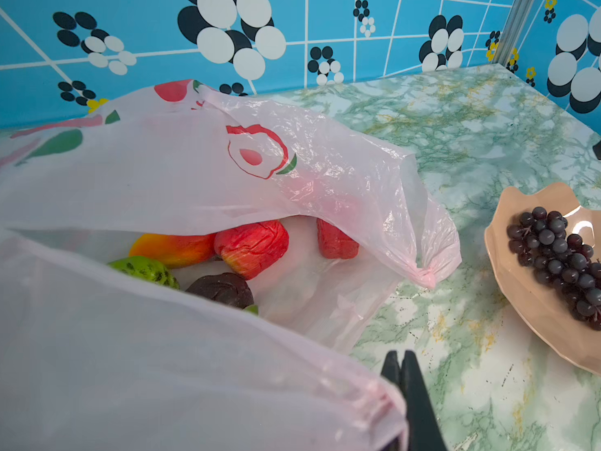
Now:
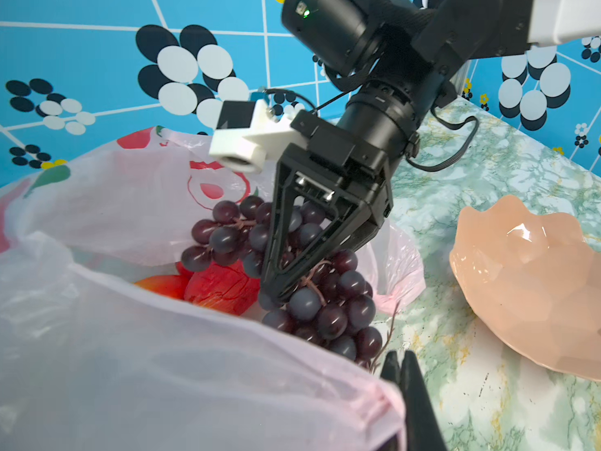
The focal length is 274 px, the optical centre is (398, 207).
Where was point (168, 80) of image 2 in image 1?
[207, 24]
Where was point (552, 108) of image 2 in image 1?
out of view
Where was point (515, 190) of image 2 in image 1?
[557, 177]
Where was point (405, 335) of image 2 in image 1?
[430, 314]
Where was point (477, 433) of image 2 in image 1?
[497, 422]
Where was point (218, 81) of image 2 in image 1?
[256, 30]
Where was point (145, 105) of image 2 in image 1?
[184, 49]
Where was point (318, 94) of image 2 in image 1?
[356, 53]
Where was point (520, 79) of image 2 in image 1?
[576, 53]
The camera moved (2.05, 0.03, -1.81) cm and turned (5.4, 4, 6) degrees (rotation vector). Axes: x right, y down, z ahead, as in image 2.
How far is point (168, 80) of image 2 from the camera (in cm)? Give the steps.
In image 1: (207, 24)
Lens distortion: small, but non-square pixels can throw off triangulation
Depth ≈ 47.7 cm
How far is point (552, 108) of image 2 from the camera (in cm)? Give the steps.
In image 1: out of view, so can't triangulate
Depth ≈ 75.3 cm
